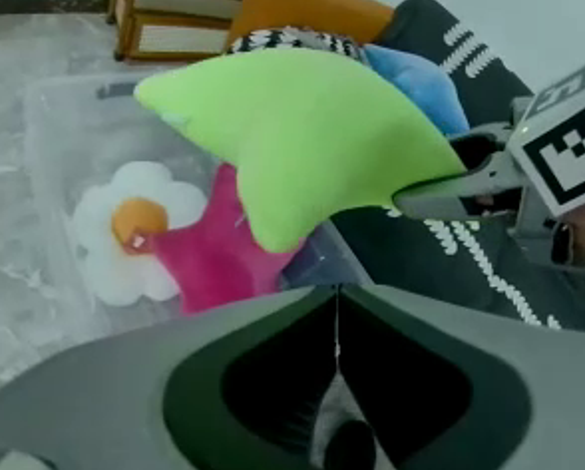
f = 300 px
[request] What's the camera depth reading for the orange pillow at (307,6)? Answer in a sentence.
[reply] The orange pillow at (307,6) appears at a camera distance of 58.3 cm.
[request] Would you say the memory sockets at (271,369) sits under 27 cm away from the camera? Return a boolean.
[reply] I can't spot any memory sockets.
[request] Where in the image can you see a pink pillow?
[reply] (207,253)
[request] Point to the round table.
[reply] No round table in view, so I can't say.
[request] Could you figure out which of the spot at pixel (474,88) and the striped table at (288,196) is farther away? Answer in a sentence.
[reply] I don't see the striped table anywhere in the frame.
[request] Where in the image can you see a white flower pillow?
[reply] (128,230)
